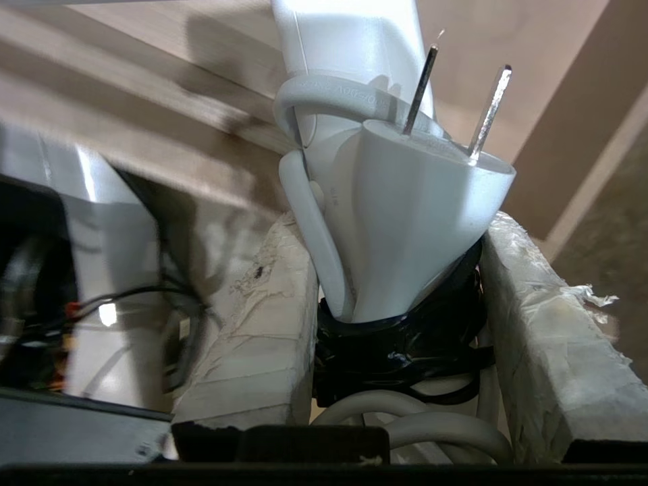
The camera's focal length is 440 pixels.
Query: In the actual world, point (90, 296) is how far from point (167, 291), in cm? Number only.
Result: 7.1
Query: Find the real distance, not the image one, between point (177, 243) and point (140, 205). (Unit: cm) Number only.
Result: 5.1
Query: Check: point (140, 205) nearer than 20cm to camera?
Result: No
Query: Point (90, 296) is how far from the camera, in cm? Number only.
Result: 45.7
